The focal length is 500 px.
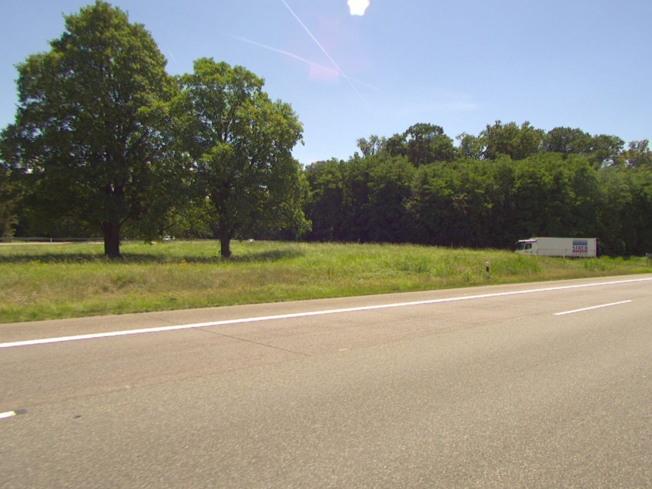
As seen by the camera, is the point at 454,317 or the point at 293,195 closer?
the point at 454,317

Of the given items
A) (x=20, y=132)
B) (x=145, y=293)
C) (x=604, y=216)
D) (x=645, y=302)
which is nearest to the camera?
(x=145, y=293)

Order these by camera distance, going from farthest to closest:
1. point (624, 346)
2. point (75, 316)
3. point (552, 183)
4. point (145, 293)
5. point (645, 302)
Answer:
point (552, 183), point (645, 302), point (145, 293), point (75, 316), point (624, 346)

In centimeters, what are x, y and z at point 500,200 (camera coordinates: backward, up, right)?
(-7890, 649, 2701)

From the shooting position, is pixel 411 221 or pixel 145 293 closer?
pixel 145 293

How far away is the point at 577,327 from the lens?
32.4ft

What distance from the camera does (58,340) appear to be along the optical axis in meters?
7.98

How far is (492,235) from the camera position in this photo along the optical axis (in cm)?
7941

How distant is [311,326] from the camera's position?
32.1ft

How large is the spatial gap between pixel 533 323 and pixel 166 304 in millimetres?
8749

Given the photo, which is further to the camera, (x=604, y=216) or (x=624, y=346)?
(x=604, y=216)

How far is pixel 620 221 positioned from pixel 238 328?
87.4m

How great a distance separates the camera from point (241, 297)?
14396 millimetres

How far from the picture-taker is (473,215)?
3118 inches

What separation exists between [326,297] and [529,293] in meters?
7.44

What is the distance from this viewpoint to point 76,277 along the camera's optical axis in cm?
1550

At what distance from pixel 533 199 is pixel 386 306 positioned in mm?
72035

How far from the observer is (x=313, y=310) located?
505 inches

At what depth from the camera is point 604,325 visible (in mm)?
10354

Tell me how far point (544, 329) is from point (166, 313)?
26.7ft

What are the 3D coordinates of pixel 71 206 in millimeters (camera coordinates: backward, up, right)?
(-33939, 2530, -17783)

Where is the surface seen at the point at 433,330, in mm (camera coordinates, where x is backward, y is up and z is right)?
(-9491, -1562, 2006)

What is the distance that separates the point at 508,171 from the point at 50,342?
8143cm
